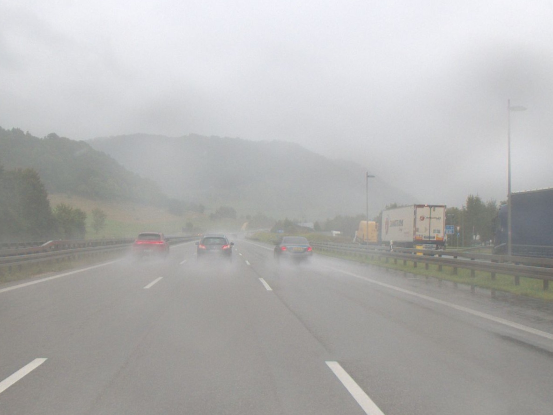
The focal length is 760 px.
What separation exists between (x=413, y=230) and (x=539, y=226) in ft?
84.0

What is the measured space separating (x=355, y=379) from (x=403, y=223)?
55.6m

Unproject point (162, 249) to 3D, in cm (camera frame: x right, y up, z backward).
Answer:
(-638, -223, -4191)

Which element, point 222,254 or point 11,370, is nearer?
point 11,370

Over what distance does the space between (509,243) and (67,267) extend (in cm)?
2295

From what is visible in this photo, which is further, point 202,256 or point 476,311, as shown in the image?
point 202,256

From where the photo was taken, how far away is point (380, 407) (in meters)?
6.82

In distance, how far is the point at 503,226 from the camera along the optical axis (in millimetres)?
41824

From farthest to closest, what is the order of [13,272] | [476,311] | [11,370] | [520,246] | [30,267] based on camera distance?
[520,246] → [30,267] → [13,272] → [476,311] → [11,370]

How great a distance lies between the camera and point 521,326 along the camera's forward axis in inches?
521

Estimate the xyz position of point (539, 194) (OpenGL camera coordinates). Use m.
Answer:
(12.59, 0.60, -37.06)

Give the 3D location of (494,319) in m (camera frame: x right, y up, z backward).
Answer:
(3.98, -1.95, -13.98)

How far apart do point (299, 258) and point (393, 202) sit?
1006 inches

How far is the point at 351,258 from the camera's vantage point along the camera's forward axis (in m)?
48.5

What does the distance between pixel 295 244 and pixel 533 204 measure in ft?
38.6

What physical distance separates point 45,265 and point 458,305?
1929 cm

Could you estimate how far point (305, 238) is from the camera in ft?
129

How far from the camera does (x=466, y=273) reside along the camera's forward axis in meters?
28.4

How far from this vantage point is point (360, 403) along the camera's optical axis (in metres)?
6.85

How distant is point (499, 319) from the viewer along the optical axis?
14.1 meters

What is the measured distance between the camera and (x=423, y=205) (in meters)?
62.3

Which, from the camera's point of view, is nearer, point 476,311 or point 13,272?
point 476,311

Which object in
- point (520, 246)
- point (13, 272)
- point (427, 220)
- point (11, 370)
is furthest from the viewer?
point (427, 220)
